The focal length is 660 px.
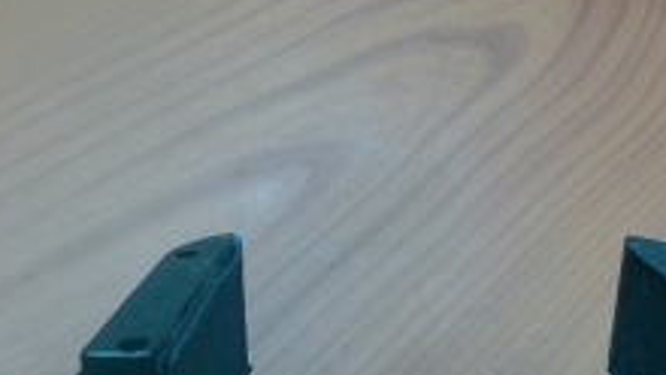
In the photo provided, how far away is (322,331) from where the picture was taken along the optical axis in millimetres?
149

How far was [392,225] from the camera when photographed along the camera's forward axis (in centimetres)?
16.6

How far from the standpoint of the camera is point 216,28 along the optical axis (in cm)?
19.9

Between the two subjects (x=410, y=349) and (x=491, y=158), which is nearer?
(x=410, y=349)

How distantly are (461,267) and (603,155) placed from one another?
5.9cm

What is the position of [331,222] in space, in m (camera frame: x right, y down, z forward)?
(0.000, 0.009, 0.165)

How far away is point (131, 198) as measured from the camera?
164 millimetres

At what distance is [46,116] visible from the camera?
0.576 feet

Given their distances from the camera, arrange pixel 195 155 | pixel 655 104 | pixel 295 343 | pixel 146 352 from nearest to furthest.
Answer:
pixel 146 352 → pixel 295 343 → pixel 195 155 → pixel 655 104

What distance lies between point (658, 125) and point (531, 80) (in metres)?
0.04

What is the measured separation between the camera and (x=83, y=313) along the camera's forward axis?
0.479ft

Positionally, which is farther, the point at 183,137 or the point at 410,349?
the point at 183,137

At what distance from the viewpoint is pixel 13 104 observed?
17.6 cm

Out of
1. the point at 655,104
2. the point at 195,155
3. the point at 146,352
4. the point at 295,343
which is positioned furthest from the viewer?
the point at 655,104

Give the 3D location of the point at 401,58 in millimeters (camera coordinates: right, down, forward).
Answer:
(20, -38, 199)

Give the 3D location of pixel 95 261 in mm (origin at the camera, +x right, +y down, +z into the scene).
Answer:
(-55, 17, 153)

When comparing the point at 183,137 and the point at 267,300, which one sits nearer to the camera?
the point at 267,300

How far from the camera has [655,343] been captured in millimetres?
89

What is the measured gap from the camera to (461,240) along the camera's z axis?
0.17 m

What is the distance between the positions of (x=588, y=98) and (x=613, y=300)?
6.7 cm

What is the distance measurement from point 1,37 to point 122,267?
0.266 ft

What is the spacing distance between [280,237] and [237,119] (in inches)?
1.49

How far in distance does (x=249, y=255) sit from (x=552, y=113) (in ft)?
0.33
